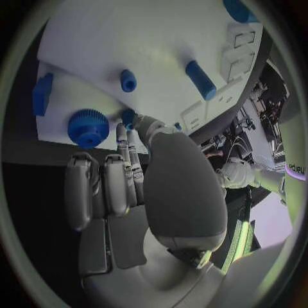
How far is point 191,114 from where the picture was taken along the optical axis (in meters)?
0.182

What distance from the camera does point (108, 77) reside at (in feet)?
0.200

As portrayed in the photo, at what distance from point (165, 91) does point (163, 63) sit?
0.126ft

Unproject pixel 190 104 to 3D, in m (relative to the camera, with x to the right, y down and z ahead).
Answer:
(0.081, -0.082, 0.157)

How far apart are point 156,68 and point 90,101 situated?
78mm

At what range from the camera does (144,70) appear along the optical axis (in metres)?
0.068

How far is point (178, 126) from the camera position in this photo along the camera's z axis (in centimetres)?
20.6

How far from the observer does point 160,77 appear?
8.2cm

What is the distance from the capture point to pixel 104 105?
0.093m

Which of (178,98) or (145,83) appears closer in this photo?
(145,83)

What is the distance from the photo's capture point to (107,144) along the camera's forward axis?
6.72 inches

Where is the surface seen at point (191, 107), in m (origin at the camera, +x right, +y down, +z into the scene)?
(0.085, -0.079, 0.164)

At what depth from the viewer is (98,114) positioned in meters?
0.097

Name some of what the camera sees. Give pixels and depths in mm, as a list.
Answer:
- blue gear (88, 126): 93 mm

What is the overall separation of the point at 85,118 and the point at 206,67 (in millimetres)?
169

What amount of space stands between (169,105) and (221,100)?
0.156 metres

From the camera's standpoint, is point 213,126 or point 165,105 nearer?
point 165,105

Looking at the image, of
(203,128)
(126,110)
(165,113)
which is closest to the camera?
(126,110)
